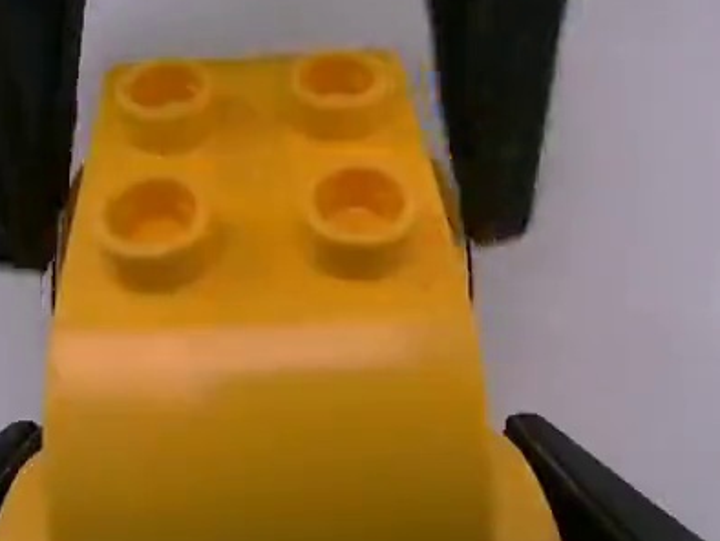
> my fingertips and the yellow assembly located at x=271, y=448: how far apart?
4.4 cm.
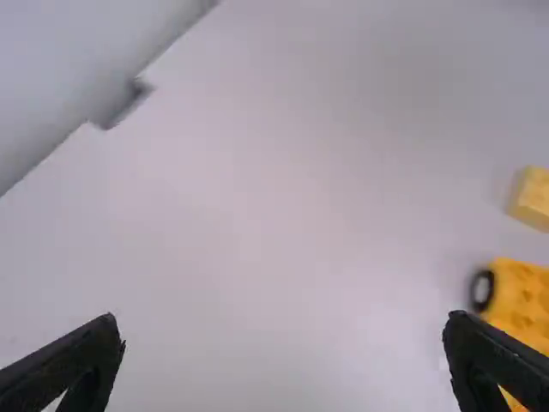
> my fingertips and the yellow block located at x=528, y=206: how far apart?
22.5 cm.
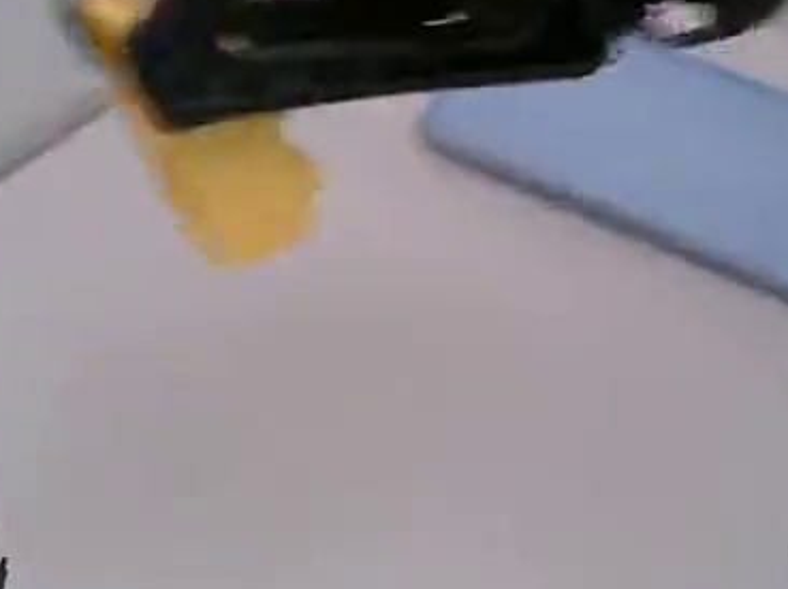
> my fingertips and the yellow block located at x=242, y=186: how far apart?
7.2 cm.
